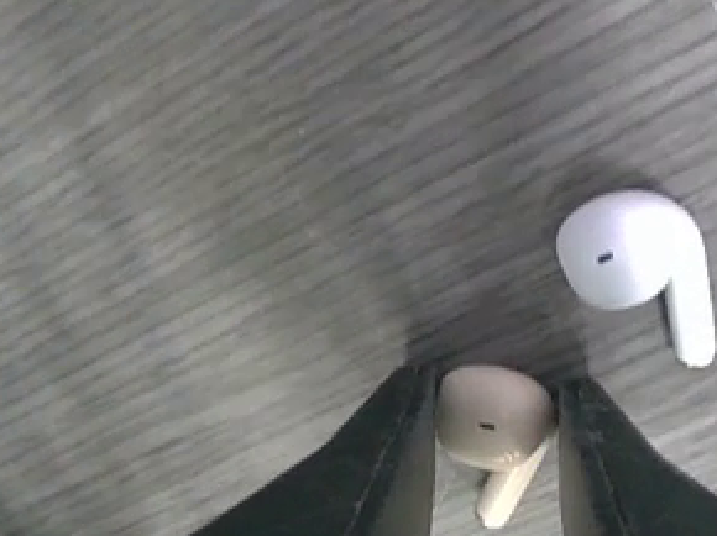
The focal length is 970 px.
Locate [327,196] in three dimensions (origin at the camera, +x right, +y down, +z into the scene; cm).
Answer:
(-0.4, -1.0, 13.7)

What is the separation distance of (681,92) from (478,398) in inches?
2.10

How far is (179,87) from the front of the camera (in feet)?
0.437

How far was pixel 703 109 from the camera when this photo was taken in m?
0.121

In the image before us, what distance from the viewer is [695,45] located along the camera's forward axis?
117 millimetres

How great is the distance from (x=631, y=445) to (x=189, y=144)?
72 mm

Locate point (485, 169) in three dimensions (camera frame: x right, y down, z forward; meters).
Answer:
(0.017, -0.013, 0.130)

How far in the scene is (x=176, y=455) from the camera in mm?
165

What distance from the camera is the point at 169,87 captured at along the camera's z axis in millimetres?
133

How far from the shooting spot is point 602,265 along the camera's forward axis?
12.1 cm

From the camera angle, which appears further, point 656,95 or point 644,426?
point 644,426

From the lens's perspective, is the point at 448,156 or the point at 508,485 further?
the point at 508,485

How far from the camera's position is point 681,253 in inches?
4.78

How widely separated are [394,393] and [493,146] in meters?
0.037

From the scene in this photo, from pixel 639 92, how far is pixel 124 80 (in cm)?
6.8

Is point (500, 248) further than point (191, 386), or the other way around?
point (191, 386)

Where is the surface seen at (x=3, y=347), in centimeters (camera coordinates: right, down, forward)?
(-5.4, 1.2, 16.0)

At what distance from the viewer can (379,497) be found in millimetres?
97

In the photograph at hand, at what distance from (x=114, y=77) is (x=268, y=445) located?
0.206 feet

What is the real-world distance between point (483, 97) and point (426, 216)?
0.019 m

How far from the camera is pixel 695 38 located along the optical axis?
0.117m
